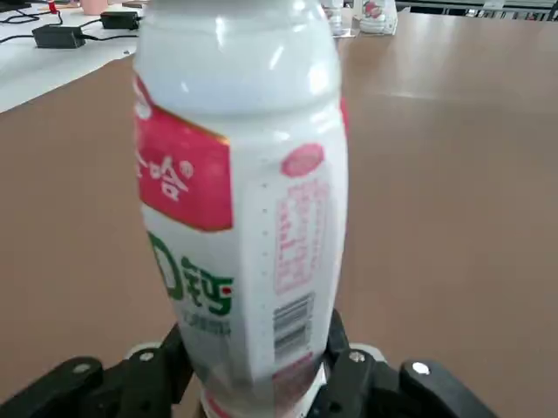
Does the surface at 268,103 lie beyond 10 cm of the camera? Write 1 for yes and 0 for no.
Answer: 0
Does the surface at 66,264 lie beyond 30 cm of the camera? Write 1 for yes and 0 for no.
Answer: 0
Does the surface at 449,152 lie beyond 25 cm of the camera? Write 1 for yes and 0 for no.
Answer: 1
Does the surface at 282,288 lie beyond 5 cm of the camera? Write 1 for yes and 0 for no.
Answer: 1
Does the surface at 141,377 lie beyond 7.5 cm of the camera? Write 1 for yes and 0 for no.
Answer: 1
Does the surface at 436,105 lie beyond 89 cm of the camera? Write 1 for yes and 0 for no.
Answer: 0
